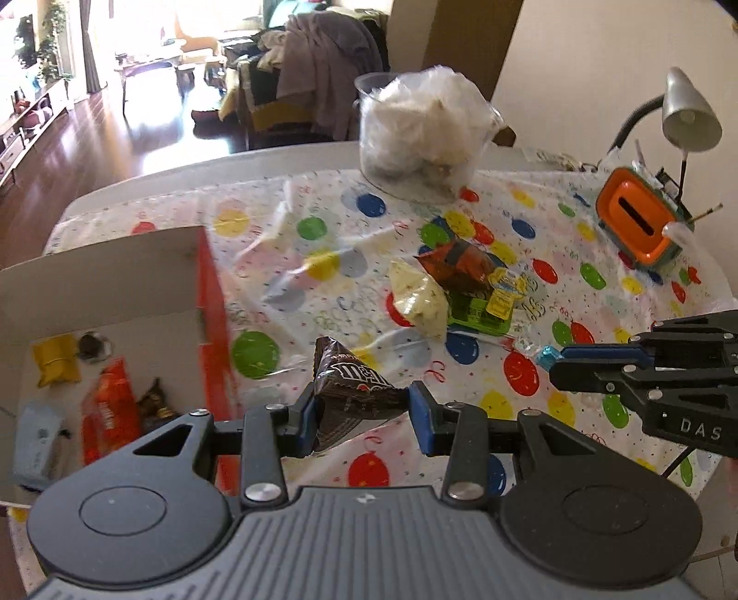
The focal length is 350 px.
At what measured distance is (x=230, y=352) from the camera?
30.9cm

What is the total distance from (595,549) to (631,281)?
62.0 cm

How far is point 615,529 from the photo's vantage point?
0.04m

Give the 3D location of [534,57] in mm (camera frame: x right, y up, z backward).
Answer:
(581, 858, -844)

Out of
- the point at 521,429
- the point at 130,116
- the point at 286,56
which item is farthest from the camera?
the point at 130,116

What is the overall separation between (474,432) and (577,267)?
0.51 m

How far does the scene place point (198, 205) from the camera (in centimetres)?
42.9

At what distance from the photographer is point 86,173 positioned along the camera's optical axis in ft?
5.57

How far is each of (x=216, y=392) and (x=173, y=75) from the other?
3.77 m

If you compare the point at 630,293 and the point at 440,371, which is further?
the point at 630,293

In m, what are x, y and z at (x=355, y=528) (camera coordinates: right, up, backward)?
(-0.002, -0.037, -0.049)

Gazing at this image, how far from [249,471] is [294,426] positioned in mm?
38

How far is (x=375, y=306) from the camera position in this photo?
36.8 centimetres

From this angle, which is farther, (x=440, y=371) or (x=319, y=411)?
(x=440, y=371)

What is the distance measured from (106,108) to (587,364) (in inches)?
165.66

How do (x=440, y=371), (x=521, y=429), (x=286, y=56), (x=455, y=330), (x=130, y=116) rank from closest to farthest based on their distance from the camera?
(x=521, y=429)
(x=440, y=371)
(x=455, y=330)
(x=286, y=56)
(x=130, y=116)

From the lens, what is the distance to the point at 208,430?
84 millimetres

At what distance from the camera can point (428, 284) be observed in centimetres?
32.9

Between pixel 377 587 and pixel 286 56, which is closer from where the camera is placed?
pixel 377 587

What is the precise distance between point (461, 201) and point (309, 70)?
4.790 ft

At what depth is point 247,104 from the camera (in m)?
1.56

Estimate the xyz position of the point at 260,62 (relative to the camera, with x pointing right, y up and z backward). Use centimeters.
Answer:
(-53.2, 126.1, -138.1)

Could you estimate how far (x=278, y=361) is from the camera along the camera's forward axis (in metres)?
0.31
